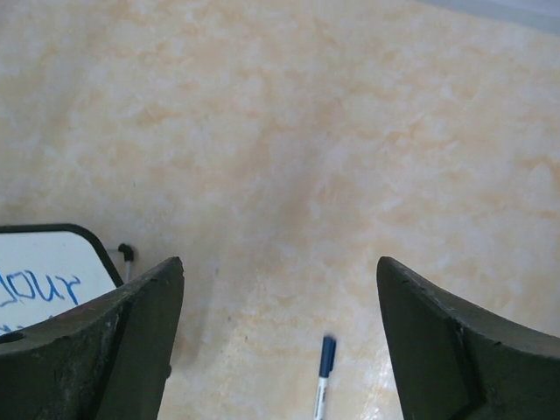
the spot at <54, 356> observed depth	0.07 m
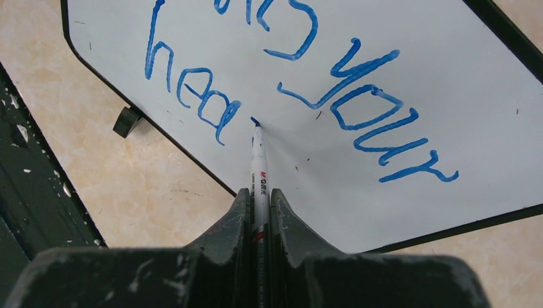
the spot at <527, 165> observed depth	0.12 m
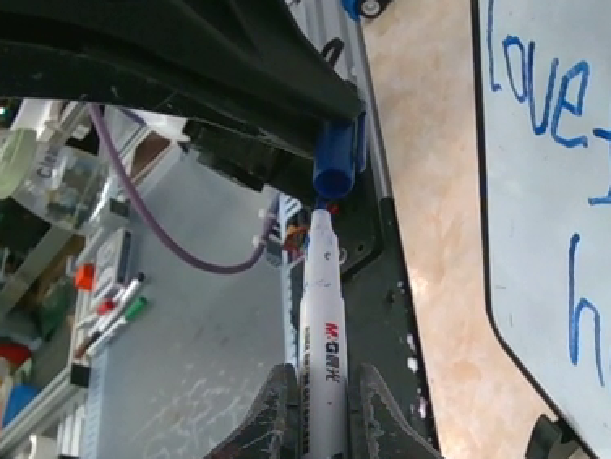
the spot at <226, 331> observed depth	0.65 m
